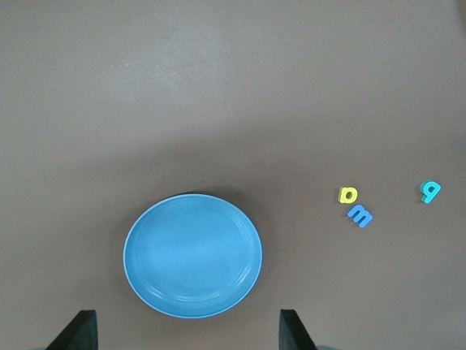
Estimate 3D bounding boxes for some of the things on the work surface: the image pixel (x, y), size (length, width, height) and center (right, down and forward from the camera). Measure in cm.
- blue plate: [193, 256]; [19.3, 18.6, 2.0]; [-5.7, 12.0, 45.3] cm

